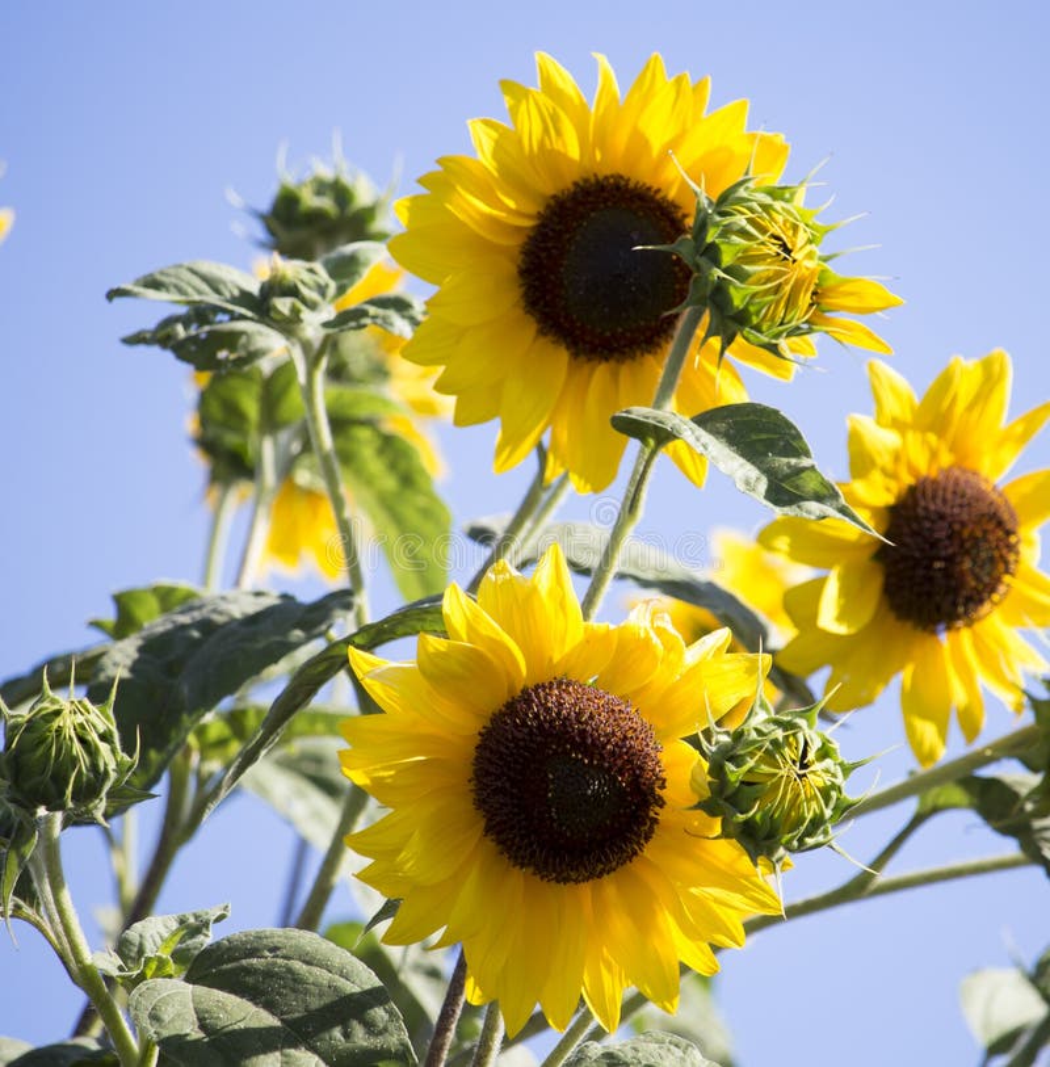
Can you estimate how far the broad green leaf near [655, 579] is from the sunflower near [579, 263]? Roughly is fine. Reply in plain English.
Measured point to point, the sunflower near [579, 263] and the broad green leaf near [655, 579] are 11 cm apart.

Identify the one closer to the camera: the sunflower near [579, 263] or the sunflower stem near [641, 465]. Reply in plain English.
Of the sunflower near [579, 263] and the sunflower stem near [641, 465], the shallower in depth is the sunflower stem.

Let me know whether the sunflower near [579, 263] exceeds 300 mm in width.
No

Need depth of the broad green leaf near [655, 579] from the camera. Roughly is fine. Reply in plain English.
The broad green leaf near [655, 579] appears at a camera distance of 88 cm.

